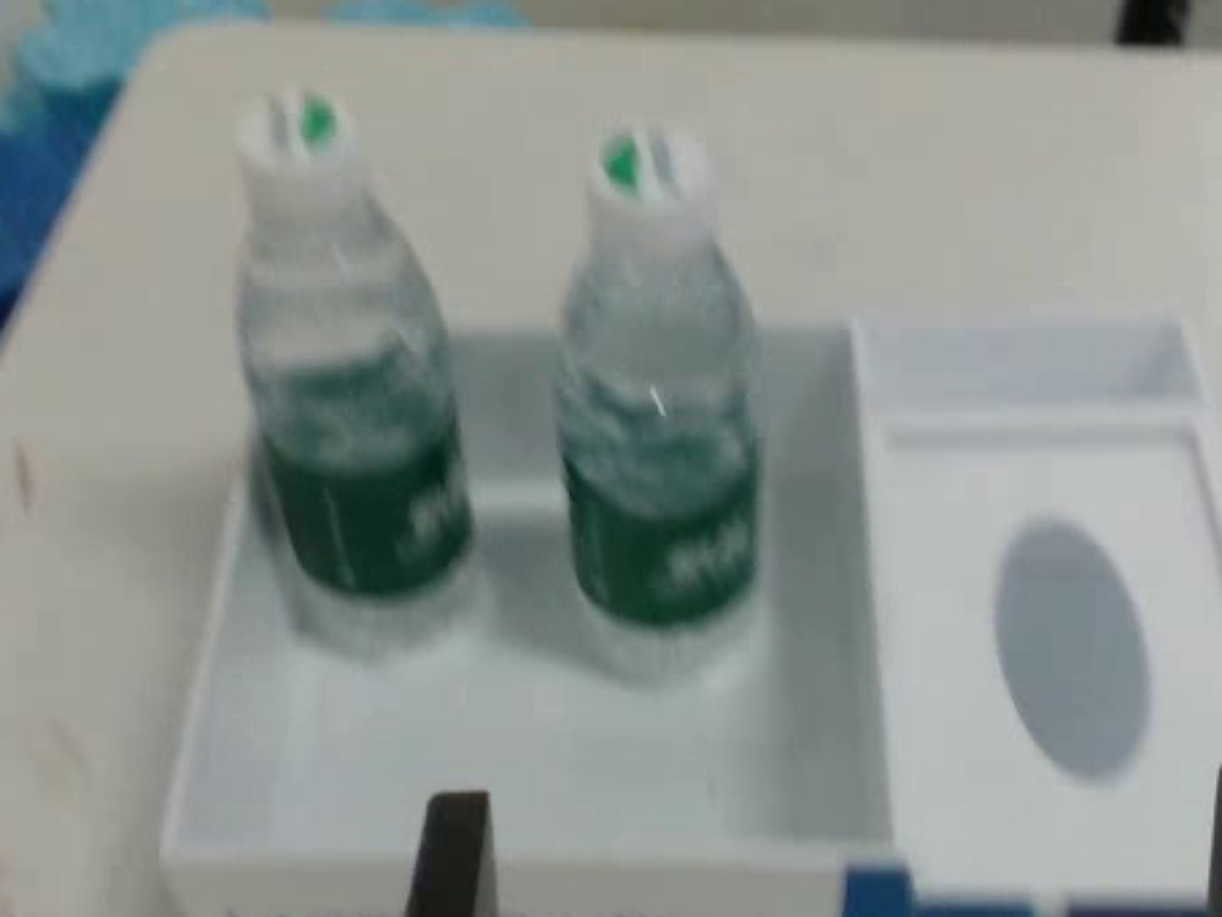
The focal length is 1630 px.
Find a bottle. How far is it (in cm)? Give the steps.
Pixel: (346, 360)
Edges: (250, 389), (449, 352)
Size in the image = sqrt((449 - 250)**2 + (389 - 352)**2) = 202 px
Real size ~ 5.7 cm
Depth = focal length * real size / size in the image = 1630 * 5.7 / 202 = 46.0 cm
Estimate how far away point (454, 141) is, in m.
0.714
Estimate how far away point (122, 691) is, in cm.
54.1
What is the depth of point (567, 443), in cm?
46.2
